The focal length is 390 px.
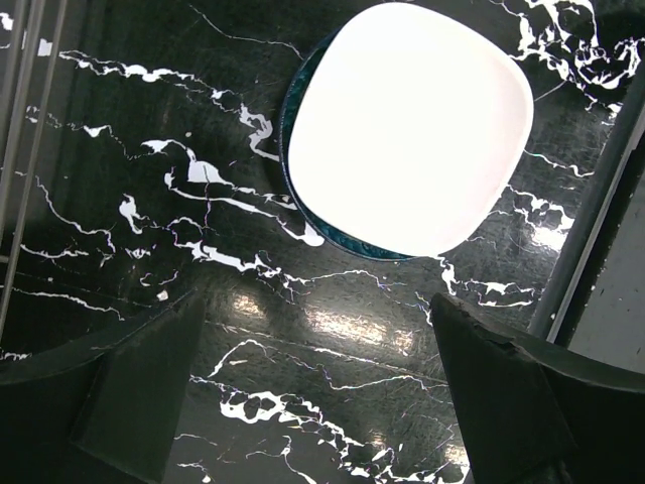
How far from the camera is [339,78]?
16.9 centimetres

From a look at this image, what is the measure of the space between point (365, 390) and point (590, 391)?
23.0cm

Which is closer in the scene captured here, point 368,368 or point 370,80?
point 370,80

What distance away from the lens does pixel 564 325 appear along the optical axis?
30.0 cm

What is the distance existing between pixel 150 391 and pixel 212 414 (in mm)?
183

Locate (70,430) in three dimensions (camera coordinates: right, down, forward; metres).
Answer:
(-0.044, 0.032, 0.068)

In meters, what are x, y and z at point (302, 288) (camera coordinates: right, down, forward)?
(-0.014, 0.028, 0.258)

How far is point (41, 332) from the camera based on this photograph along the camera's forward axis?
235 millimetres

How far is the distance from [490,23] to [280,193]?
0.556 ft

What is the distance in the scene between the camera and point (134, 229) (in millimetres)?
233

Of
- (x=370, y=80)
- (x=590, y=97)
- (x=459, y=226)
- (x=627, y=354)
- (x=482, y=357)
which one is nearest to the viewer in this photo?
(x=482, y=357)

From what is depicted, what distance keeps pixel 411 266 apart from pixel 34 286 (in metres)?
0.234

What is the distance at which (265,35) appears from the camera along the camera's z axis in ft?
0.736

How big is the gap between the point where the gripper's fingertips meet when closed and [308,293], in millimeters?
111

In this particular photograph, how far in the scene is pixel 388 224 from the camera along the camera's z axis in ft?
0.626

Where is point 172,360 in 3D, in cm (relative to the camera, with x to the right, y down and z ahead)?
(-4.5, 3.4, 11.6)

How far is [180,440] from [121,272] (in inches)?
4.77

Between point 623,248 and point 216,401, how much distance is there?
31.5 cm

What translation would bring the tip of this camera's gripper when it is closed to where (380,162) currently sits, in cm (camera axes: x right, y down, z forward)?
(2.8, -5.7, 3.2)

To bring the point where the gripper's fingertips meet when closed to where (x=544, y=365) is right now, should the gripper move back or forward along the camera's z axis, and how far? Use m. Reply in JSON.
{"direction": "back", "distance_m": 0.071}

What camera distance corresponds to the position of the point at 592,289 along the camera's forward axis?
295 millimetres

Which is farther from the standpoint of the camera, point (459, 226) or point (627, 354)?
point (627, 354)

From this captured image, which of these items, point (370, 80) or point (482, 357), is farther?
point (370, 80)

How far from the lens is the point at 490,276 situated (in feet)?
0.916

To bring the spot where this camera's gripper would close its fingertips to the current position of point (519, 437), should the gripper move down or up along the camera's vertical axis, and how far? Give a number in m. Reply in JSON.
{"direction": "down", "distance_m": 0.023}

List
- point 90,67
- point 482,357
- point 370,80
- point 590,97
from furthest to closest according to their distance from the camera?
point 590,97
point 90,67
point 370,80
point 482,357

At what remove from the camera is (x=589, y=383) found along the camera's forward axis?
0.065 m
